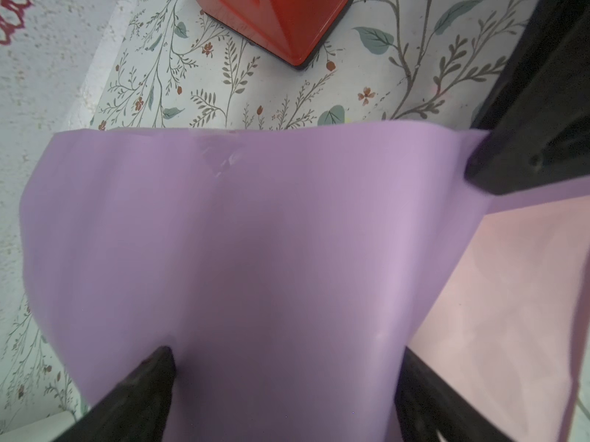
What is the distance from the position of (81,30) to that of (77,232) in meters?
0.353

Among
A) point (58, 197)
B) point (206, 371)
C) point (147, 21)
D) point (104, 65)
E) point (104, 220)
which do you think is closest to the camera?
point (206, 371)

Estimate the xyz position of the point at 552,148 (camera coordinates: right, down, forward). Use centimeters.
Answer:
(7.6, -2.0, 7.5)

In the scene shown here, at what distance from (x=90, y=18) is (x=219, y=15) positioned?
10.16 inches

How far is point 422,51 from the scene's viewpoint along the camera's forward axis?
0.145 metres

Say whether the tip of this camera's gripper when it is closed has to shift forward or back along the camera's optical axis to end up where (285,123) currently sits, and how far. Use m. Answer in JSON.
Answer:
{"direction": "forward", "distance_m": 0.085}

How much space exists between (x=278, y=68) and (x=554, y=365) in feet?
0.724

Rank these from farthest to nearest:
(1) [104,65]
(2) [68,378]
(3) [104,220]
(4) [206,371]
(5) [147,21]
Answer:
(1) [104,65] → (5) [147,21] → (2) [68,378] → (3) [104,220] → (4) [206,371]

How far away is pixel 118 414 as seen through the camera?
0.208 feet

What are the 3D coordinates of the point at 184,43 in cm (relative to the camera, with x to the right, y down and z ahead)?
(-11.5, -17.3, 25.4)

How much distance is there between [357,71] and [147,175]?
0.455ft

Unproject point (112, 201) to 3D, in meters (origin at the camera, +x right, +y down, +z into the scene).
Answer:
(-0.093, -0.009, 0.124)

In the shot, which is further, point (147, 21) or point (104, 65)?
point (104, 65)

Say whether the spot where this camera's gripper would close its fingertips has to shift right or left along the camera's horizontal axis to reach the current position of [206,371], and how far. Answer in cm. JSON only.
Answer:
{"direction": "left", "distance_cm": 2.9}

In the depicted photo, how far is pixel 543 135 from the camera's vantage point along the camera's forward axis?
0.227 feet

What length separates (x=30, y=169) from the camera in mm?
319

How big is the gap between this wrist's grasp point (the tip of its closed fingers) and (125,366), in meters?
0.067

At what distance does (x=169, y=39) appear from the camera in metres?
0.268

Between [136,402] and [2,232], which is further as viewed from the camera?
[2,232]

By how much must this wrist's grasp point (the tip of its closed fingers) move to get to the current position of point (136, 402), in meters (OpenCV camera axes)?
(-0.043, -0.001, -0.026)

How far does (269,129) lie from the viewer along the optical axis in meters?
0.186

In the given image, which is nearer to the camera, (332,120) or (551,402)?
(551,402)

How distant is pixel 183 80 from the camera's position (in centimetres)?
24.5

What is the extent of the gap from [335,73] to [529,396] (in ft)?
0.610

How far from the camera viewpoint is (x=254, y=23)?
17.6cm

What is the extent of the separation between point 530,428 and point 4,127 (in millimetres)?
519

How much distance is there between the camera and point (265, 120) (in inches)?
7.47
